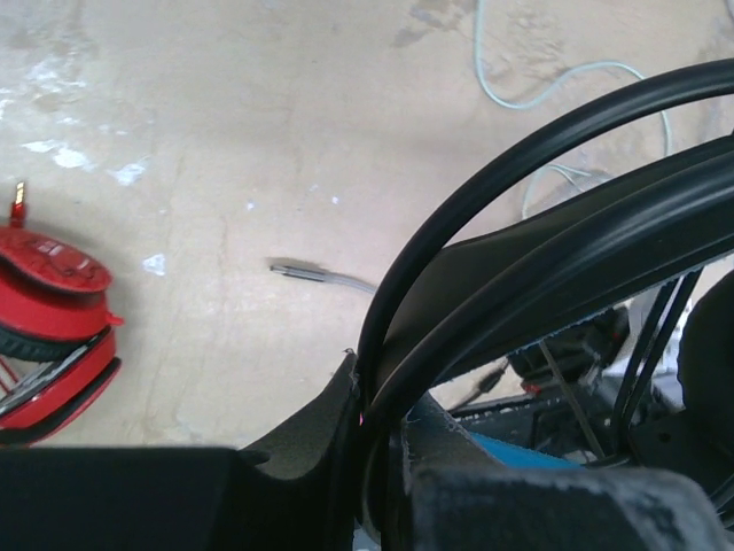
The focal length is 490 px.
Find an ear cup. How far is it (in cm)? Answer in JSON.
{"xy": [25, 320], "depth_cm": 27.8}
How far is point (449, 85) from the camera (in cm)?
45.0
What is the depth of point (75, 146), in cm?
33.5
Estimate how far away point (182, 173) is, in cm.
37.0
